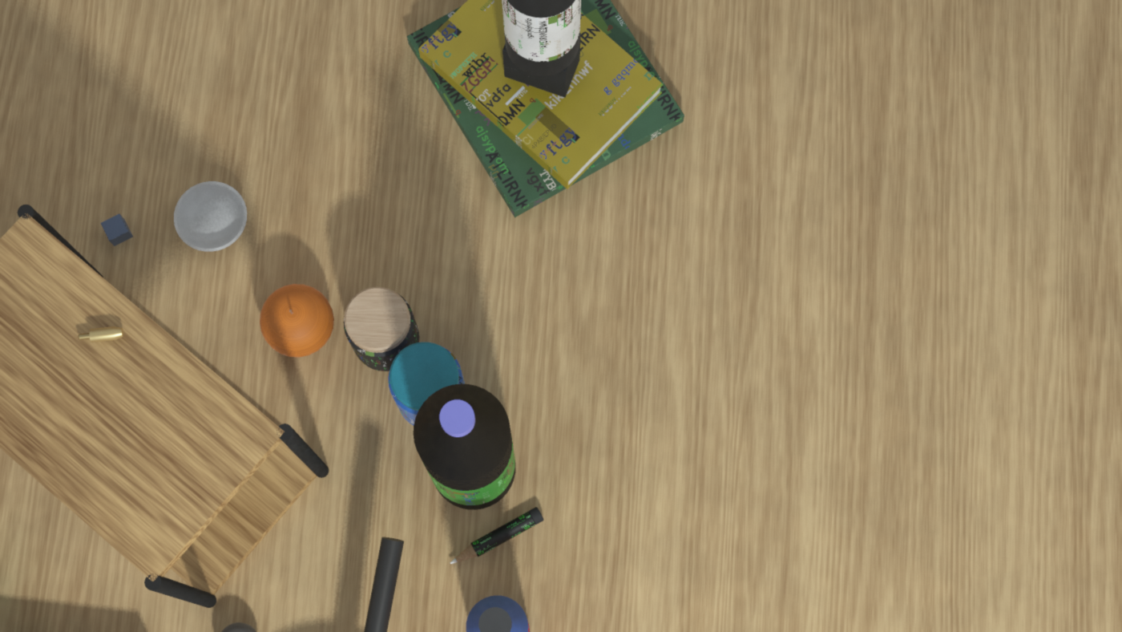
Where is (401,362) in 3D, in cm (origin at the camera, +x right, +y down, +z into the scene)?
(-15.6, 4.6, 168.2)

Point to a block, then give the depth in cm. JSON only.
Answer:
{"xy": [116, 229], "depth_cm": 180.9}

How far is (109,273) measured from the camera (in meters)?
1.821

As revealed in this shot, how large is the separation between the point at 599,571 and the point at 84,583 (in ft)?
1.724

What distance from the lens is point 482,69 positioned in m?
1.824

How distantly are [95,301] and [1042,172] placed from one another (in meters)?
0.998

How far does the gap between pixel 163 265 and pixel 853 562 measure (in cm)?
78.9

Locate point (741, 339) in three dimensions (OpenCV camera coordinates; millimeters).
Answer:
(191, 25, 1808)

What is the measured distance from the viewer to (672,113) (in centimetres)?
184.0

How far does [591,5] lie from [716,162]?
0.219 metres

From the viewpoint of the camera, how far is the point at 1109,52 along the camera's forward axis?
1882 millimetres

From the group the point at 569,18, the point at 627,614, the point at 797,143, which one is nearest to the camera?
the point at 569,18

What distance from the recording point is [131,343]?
5.075 feet

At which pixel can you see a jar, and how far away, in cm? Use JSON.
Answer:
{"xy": [421, 375], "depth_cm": 167.9}

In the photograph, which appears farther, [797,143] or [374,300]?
[797,143]

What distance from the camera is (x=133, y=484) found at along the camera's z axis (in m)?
1.518

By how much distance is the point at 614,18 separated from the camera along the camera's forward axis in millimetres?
1865

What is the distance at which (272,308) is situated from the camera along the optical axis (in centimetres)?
174.7
